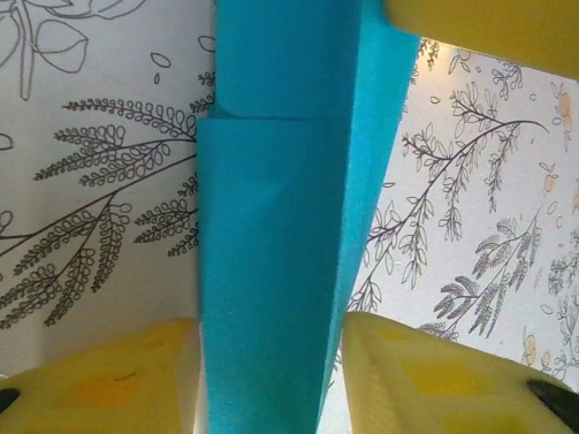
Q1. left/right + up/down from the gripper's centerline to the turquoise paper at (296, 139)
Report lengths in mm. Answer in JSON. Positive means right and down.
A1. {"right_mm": 5, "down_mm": -39}

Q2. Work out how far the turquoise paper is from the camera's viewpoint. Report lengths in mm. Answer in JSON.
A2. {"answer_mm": 87}

